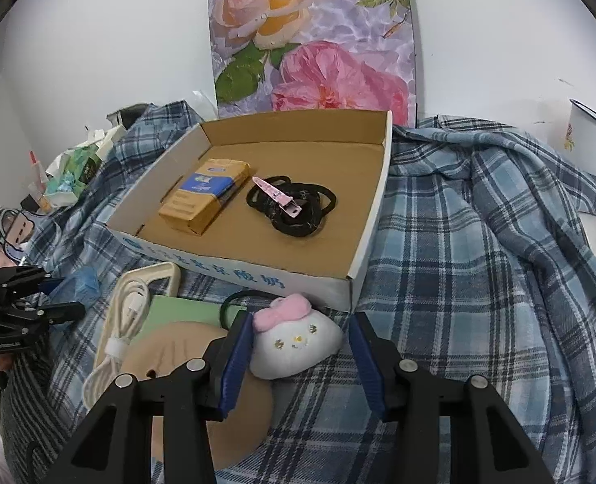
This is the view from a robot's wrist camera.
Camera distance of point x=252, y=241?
It's roughly 18.6 cm from the lens.
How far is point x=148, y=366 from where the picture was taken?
The camera is 9.4 cm from point x=148, y=366.
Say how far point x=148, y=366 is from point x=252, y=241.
Somewhere around 11.5 cm.
